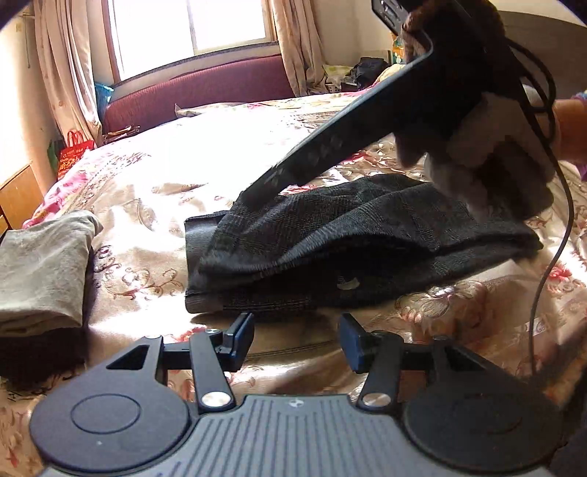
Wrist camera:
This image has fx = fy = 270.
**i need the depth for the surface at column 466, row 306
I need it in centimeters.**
approx. 19.1 cm

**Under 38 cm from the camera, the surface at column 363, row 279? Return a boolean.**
true

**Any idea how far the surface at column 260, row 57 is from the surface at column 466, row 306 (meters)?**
approx. 2.532 m

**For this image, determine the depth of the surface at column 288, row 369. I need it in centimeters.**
approx. 18.6 cm

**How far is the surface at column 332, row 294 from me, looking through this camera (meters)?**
approx. 0.230 m

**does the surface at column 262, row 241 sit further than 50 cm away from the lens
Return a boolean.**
false

